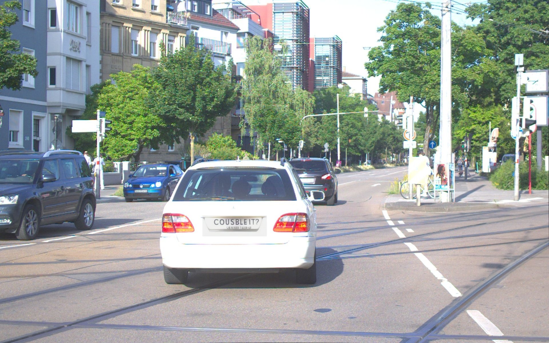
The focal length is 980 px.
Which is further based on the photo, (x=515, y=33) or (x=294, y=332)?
(x=515, y=33)

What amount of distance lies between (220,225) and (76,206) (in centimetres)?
910

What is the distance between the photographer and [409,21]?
54.8 meters

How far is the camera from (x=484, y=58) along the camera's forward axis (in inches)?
2156

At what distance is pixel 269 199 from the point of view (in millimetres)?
10303

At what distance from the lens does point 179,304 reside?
10384 millimetres

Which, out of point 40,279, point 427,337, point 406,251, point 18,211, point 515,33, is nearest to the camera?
point 427,337

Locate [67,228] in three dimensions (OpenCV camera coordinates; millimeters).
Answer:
(-4509, 1313, 21497)

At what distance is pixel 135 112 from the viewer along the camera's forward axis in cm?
5609

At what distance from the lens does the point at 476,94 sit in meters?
63.7

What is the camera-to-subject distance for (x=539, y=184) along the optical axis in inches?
1698

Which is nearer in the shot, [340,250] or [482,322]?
[482,322]

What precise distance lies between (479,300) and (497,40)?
168ft

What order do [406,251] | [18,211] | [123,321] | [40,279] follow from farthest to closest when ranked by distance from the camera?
[18,211]
[406,251]
[40,279]
[123,321]

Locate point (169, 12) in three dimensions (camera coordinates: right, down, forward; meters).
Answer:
(-8.15, -12.20, 77.39)

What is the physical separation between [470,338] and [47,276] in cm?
624

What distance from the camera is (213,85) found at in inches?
2006

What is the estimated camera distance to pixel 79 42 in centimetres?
5673

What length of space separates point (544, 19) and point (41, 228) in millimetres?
46580

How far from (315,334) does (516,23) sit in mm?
54247

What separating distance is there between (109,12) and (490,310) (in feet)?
185

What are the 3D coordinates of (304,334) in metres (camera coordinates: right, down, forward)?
(0.30, 1.55, 9.22)
